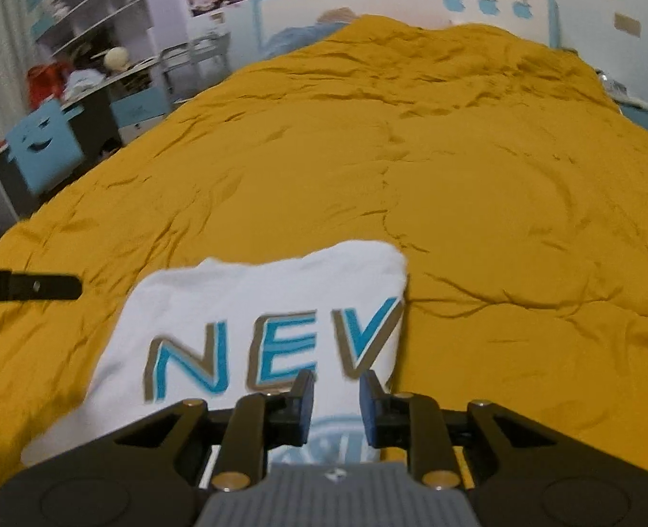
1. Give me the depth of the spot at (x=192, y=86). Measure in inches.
72.0 inches
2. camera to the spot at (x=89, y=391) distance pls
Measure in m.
0.245 metres
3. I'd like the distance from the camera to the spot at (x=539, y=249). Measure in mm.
341 millimetres
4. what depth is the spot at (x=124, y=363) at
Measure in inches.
10.5 inches
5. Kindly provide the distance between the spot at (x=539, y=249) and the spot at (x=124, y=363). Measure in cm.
43.1 centimetres
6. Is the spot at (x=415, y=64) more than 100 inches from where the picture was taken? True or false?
false
